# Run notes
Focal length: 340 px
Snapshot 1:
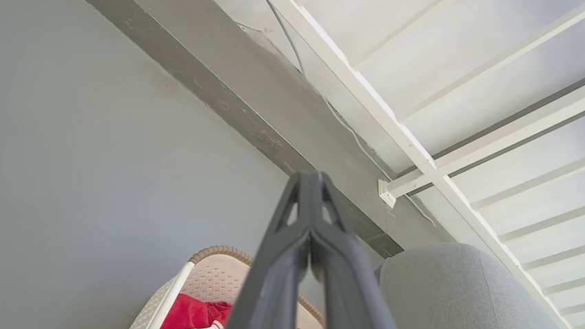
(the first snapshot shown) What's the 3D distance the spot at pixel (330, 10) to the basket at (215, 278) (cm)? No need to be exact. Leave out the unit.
79
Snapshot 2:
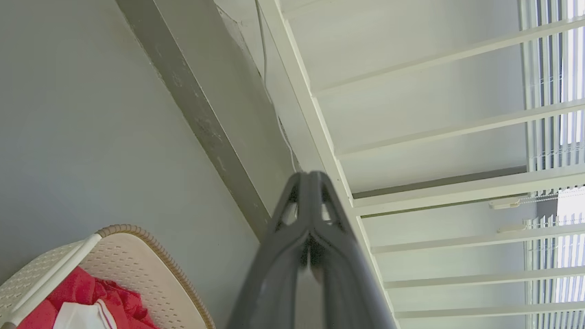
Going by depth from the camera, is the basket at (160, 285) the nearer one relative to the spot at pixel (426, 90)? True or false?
true
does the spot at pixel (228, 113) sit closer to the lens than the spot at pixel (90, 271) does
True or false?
false
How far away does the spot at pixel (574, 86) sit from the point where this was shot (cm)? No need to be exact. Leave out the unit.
76
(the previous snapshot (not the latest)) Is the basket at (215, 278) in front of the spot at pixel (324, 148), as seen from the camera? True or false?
true
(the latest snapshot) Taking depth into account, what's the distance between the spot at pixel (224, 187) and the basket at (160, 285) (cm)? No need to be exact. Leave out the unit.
40
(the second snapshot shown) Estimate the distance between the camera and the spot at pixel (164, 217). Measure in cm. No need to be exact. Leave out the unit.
65
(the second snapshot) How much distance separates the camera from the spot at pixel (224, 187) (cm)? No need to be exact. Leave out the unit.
86
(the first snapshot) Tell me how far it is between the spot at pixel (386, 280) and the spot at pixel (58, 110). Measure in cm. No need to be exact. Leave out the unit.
69
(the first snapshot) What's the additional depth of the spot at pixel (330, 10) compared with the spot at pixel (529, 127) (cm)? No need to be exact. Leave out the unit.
13
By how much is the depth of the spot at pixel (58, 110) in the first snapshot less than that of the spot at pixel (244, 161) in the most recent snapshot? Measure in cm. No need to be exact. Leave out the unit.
32
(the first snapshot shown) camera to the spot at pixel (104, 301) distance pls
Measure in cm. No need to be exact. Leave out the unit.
44
